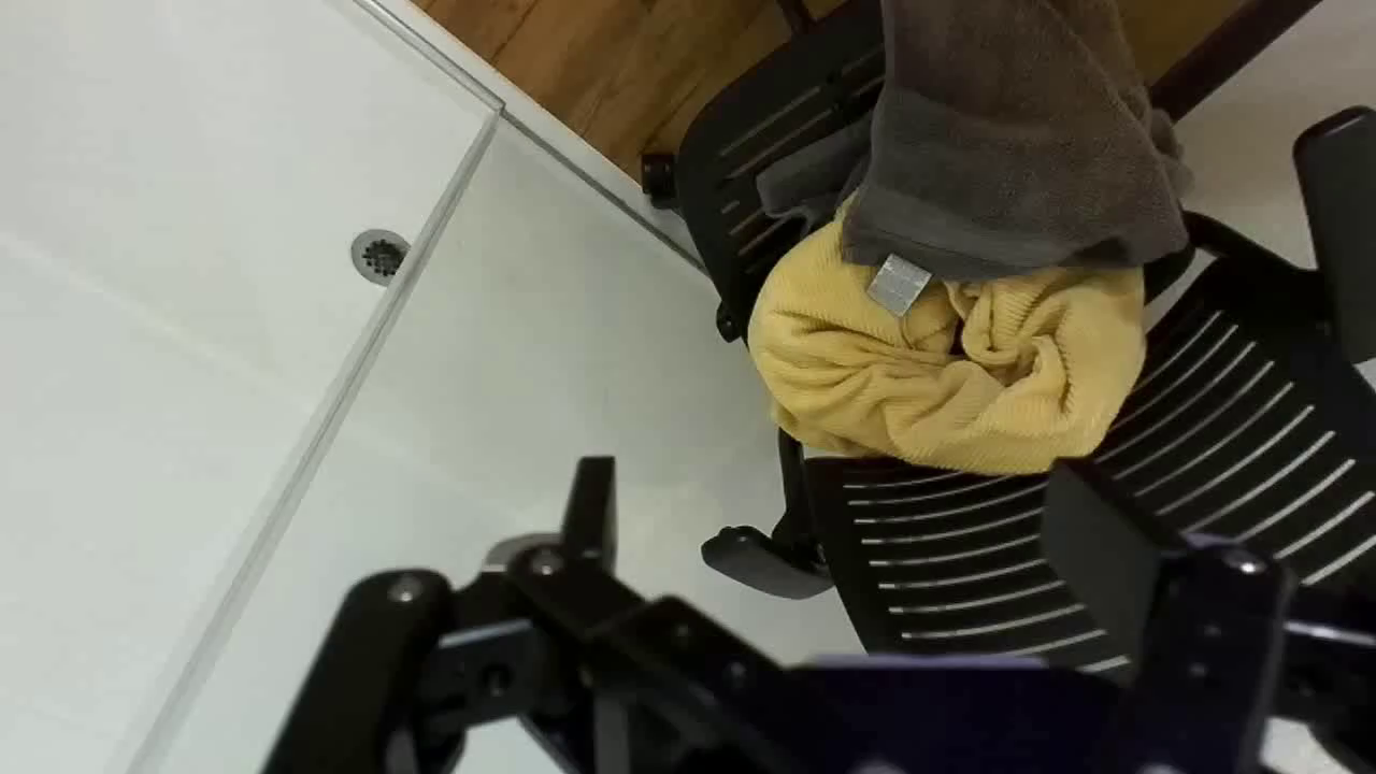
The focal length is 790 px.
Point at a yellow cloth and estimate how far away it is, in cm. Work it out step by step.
Pixel: (925, 399)
Edges: (753, 308), (1130, 393)
Size in pixels = √((1130 − 753)² + (393 − 308)²) = 386 px
Physical size ≈ 38.6 cm
Depth = focal length × physical size / size in pixels = 790 × 38.6 / 386 = 79.0 cm
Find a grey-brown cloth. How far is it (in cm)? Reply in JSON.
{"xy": [1000, 161], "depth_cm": 72.8}
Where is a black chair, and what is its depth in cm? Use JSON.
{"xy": [946, 571], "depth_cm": 79.9}
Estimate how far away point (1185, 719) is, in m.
0.080
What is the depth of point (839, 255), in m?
0.834
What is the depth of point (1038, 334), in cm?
80.5
